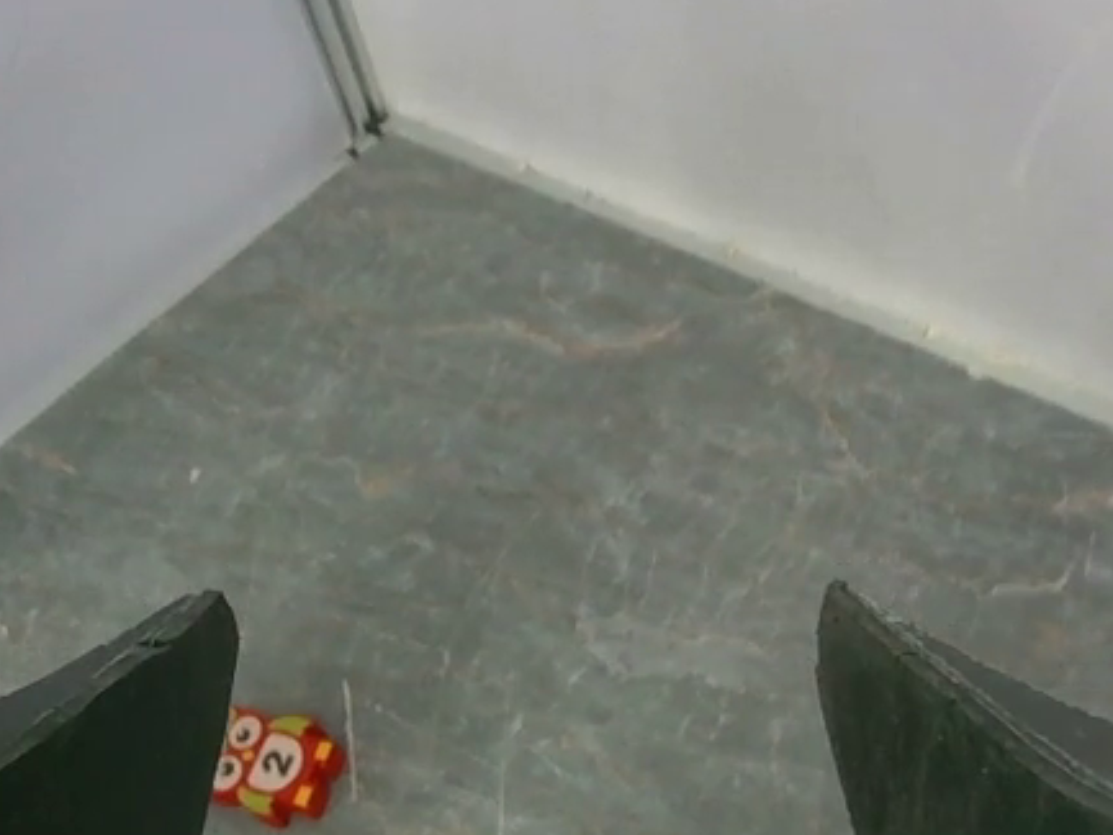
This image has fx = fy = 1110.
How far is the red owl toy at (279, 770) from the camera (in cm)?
55.0
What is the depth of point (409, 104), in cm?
93.0
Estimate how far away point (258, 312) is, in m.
0.811
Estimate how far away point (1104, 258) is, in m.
0.577
